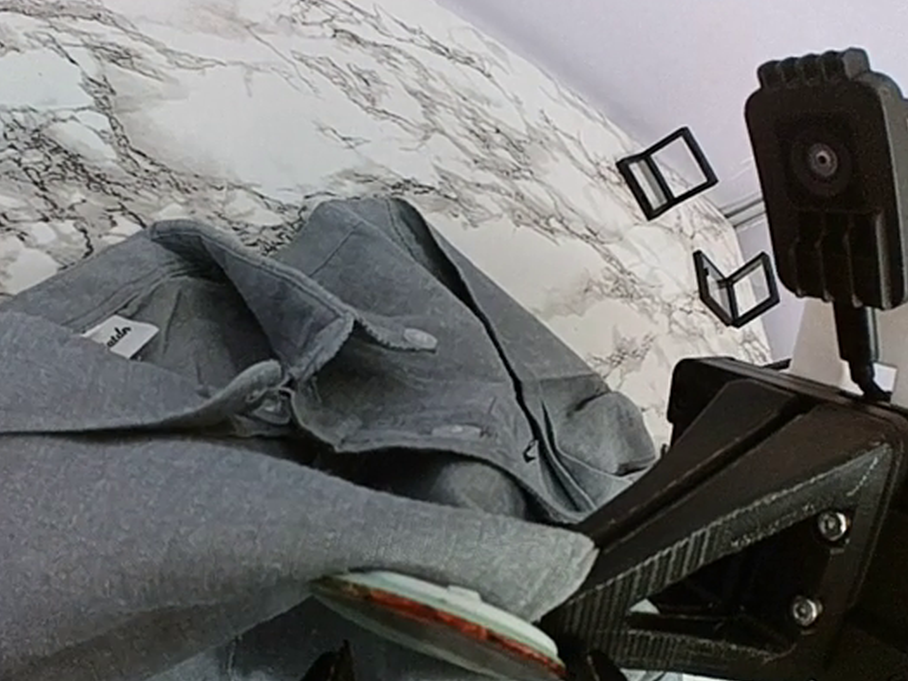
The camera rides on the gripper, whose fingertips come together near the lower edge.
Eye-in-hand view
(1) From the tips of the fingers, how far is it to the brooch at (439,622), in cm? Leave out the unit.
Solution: 2.0
